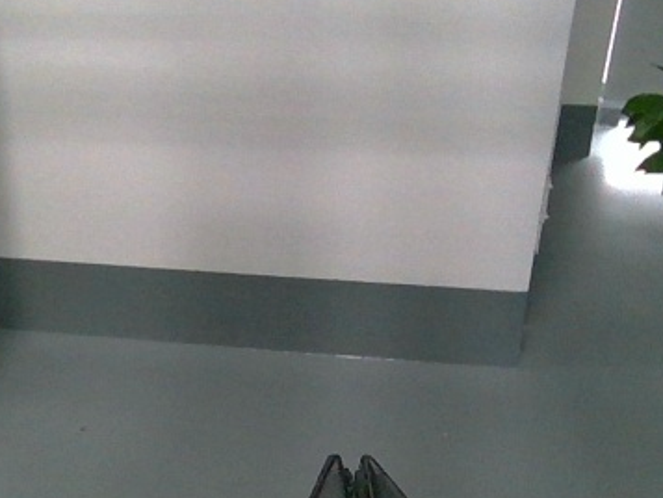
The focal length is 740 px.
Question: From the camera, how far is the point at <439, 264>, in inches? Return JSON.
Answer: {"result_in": 36.8}

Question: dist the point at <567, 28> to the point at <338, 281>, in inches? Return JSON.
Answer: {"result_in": 15.3}

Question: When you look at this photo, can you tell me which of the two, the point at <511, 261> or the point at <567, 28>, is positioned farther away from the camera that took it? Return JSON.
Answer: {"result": "point at <511, 261>"}

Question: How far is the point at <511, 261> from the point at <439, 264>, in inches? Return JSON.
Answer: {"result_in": 3.4}

